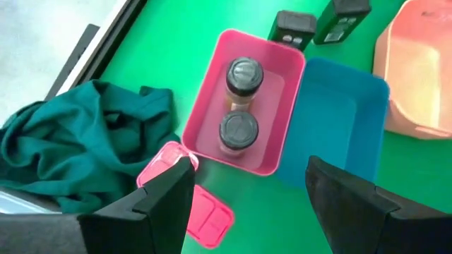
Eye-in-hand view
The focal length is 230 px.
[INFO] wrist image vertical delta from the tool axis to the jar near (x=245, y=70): up: 2.8 cm
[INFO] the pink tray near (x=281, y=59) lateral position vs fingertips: right: 7.1 cm
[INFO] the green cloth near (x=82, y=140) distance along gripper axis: 15.3 cm
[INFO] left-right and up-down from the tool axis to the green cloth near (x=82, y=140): left: 18.4 cm; down: 4.9 cm
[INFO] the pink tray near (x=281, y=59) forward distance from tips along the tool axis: 26.9 cm
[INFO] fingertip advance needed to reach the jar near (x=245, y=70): 18.0 cm
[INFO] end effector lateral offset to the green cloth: left: 18.4 cm
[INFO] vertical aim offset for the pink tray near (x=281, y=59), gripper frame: up: 3.6 cm
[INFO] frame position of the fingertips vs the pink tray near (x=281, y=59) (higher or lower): lower
